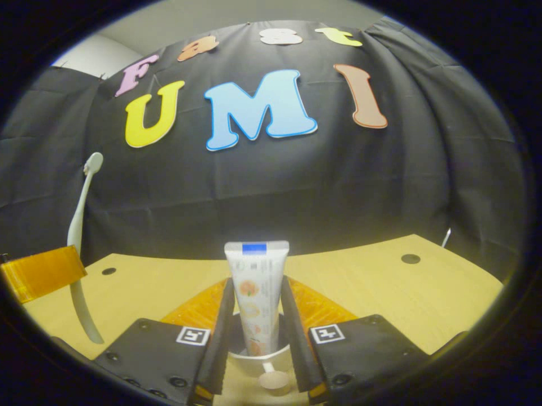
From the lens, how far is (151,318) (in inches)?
7.36

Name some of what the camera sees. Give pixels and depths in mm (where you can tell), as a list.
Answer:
- cup (262,360)
- desktop (403,293)
- toothpaste (256,293): 121 mm

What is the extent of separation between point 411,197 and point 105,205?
4.041ft

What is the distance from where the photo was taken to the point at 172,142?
0.510m

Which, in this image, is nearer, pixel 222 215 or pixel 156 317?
pixel 156 317

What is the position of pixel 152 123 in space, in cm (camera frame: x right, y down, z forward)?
(-43.2, -34.4, 50.2)

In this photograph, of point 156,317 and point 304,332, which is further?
point 156,317

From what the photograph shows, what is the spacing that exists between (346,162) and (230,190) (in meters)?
0.354

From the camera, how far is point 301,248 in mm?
522

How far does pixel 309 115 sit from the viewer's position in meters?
0.457

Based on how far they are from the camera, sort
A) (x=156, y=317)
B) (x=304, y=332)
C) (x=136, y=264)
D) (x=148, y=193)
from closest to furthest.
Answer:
(x=304, y=332) < (x=156, y=317) < (x=136, y=264) < (x=148, y=193)

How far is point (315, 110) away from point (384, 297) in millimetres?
542

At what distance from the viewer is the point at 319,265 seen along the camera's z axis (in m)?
0.400

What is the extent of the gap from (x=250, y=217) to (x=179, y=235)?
0.267m

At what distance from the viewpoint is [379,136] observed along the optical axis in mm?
458

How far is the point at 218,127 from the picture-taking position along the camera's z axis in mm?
492

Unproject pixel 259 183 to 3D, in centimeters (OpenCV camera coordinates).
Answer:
(-3.2, -6.3, 50.5)

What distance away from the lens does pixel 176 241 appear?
55.6cm
